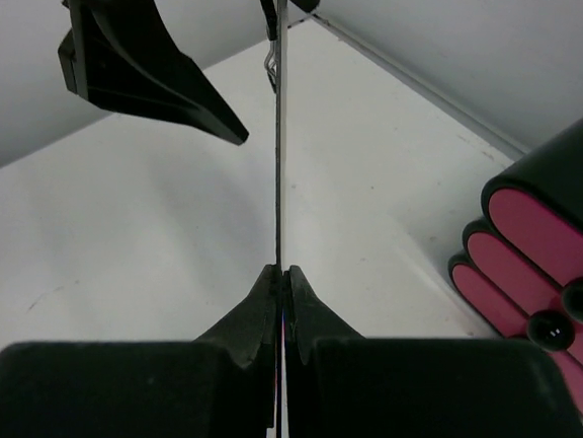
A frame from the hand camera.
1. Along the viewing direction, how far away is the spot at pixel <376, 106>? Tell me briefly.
It's 574 millimeters away.
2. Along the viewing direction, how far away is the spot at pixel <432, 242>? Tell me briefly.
It's 445 millimeters away.
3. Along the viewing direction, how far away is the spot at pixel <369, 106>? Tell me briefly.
It's 576 millimeters away.
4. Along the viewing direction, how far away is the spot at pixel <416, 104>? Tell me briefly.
It's 570 millimeters away.
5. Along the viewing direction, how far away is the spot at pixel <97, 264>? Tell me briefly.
It's 472 millimeters away.
